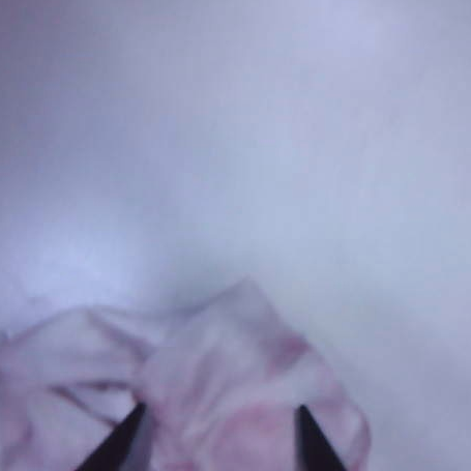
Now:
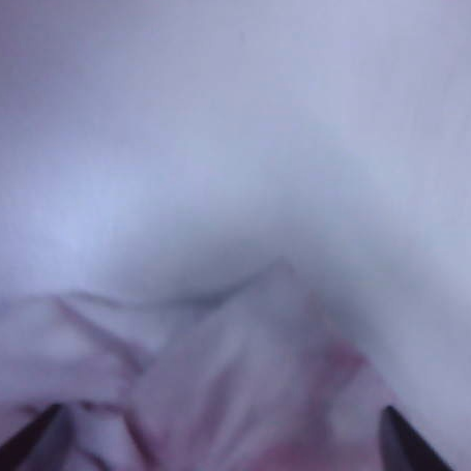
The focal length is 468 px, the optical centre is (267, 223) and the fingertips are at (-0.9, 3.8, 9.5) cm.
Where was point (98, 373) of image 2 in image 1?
[116, 360]
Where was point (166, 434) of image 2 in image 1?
[166, 405]
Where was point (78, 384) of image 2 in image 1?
[102, 369]
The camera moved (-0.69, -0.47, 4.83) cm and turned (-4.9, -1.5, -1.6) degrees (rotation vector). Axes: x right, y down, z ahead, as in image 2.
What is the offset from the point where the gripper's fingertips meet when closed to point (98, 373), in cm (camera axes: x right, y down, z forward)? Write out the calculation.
Match in image 1: (116, 360)
Lens distortion: small
With the camera's turn undone = (116, 360) rotated by (4.9, 1.5, 1.6) degrees = (129, 313)
Shift in y = 313 - 373 = -60 px
Pixels from centre = 313 - 223 = 90 px
Depth = (focal length * move down - pixels from centre * move ahead) / shift = (468 * (-0.47) - 90 * 4.83) / (-60) = (-219.96 - 434.7) / (-60) = -654.66 / (-60) = 10.9 cm
Right of the camera = (x - centre x) * depth / focal length = (98 - 267) * 10.9 / 468 = -3.9 cm
Down from the camera = (y - centre y) * depth / focal length = (373 - 223) * 10.9 / 468 = 3.5 cm
Offset = (right, down, depth) - fingertips = (-3.9, 3.5, 10.9) - (-0.9, 3.8, 9.5) = (-3.0, -0.3, 1.4) cm
Between the fingers? maybe
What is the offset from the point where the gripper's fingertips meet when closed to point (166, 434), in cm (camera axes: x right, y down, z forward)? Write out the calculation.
Match in image 1: (166, 405)
Lens distortion: small
With the camera's turn undone = (166, 405) rotated by (4.9, 1.5, 1.6) degrees = (177, 357)
Shift in y = 357 - 434 = -77 px
Pixels from centre = 357 - 223 = 134 px
Depth = (focal length * move down - pixels from centre * move ahead) / shift = (468 * (-0.47) - 134 * 4.83) / (-77) = (-219.96 - 647.22) / (-77) = -867.18 / (-77) = 11.3 cm
Right of the camera = (x - centre x) * depth / focal length = (166 - 267) * 11.3 / 468 = -2.4 cm
Down from the camera = (y - centre y) * depth / focal length = (434 - 223) * 11.3 / 468 = 5.1 cm
Offset = (right, down, depth) - fingertips = (-2.4, 5.1, 11.3) - (-0.9, 3.8, 9.5) = (-1.5, 1.3, 1.8) cm
Between the fingers? no
